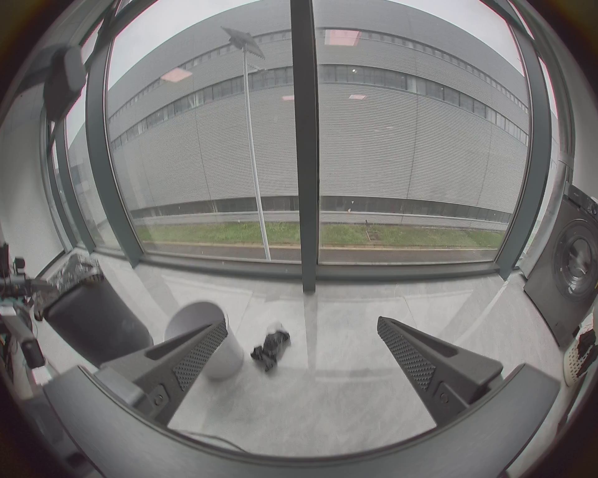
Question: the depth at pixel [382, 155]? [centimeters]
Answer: roughly 56 centimeters

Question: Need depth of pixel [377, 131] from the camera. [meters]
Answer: roughly 0.52 meters

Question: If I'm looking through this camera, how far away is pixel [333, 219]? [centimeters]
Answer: roughly 74 centimeters

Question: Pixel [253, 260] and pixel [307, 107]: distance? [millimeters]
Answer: roughly 812 millimeters

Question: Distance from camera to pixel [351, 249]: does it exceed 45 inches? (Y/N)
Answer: N

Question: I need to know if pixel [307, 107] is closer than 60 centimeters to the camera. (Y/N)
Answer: Y

